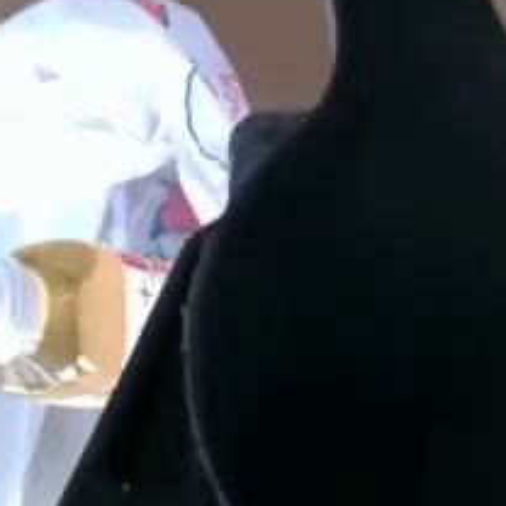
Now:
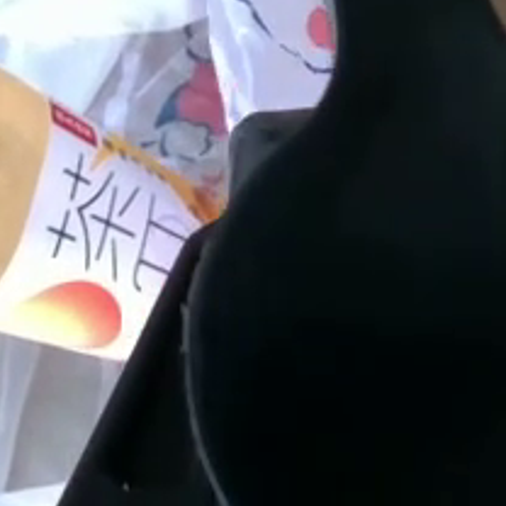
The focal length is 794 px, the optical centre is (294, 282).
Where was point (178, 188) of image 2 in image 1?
hidden
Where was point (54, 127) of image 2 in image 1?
[124, 265]
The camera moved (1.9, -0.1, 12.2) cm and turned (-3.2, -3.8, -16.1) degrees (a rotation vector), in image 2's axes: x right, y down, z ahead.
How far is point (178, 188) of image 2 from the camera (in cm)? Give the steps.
Same point in image 1: hidden, so can't triangulate
Estimated depth: about 23.8 cm
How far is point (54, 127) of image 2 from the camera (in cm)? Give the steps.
Same point in image 1: (124, 265)
Lens distortion: small
Without the rotation = (124, 265) rotated by (3.2, 3.8, 16.1) degrees = (195, 183)
Disparity in x = 195 - 54 = 141 px
Pixels from centre = 195 - 294 = -99 px
Depth = (focal length * move right - pixels from centre * move ahead) / disparity = (794 * 1.9 - (-99) * 12.2) / 141 = (1508.6 - (-1207.8)) / 141 = 2716.4 / 141 = 19.3 cm
